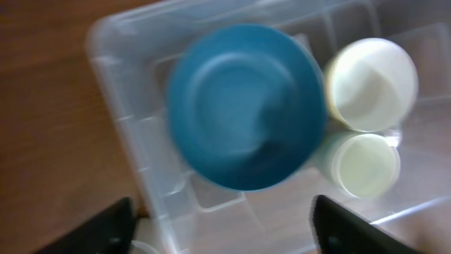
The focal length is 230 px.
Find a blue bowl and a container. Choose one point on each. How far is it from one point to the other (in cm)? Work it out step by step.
Blue bowl: at (246, 108), depth ~ 32.7 cm
Container: at (215, 221), depth ~ 36.7 cm
Offset in the image plane ~ 18.4 cm
Depth offset = 36.7 - 32.7 = 4.0 cm
Straight-line distance = sqrt(offset in the image plane**2 + depth offset**2) = sqrt(18.4**2 + 4.0**2) = 18.8 cm
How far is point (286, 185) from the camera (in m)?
0.371
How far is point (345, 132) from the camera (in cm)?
28.9
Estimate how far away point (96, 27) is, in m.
0.326
